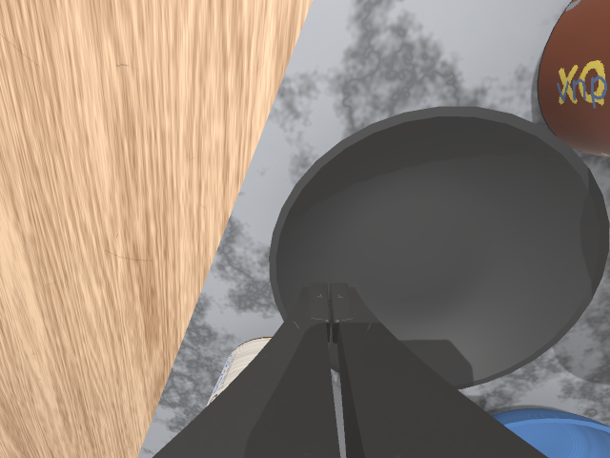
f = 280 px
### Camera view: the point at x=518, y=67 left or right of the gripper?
right

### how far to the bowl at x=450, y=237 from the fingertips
roughly 0.069 m

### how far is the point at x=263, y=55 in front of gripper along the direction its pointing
roughly 0.056 m

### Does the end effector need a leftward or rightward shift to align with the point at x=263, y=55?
left

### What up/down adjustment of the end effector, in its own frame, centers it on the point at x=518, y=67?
0.069 m up

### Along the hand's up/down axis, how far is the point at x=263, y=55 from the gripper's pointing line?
0.074 m up

